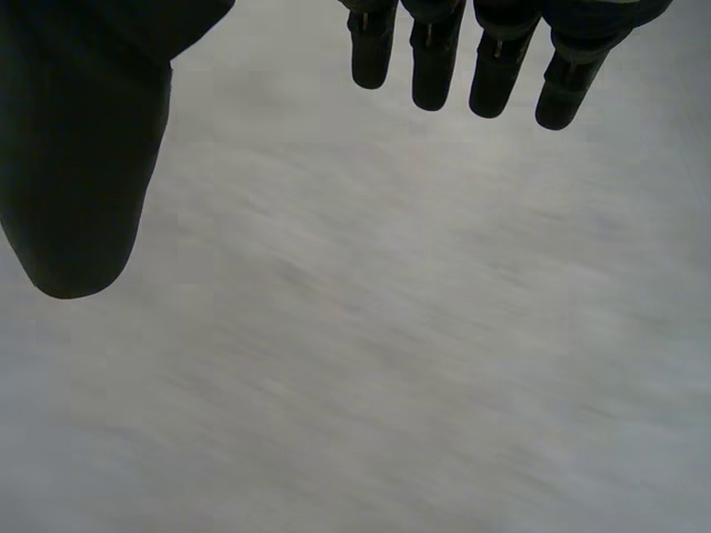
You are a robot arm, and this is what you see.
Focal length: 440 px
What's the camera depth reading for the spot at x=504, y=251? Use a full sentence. Along the camera's viewing axis, the spot at x=504, y=251 is 26.7 inches out.
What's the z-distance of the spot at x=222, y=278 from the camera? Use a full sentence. The distance from the camera to the spot at x=222, y=278 comes out to 22.8 inches.
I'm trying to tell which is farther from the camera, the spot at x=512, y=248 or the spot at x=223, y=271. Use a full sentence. Comparing the spot at x=512, y=248 with the spot at x=223, y=271, the object at greater depth is the spot at x=512, y=248.
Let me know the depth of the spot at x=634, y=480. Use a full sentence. The spot at x=634, y=480 has a depth from the camera of 24.1 inches.
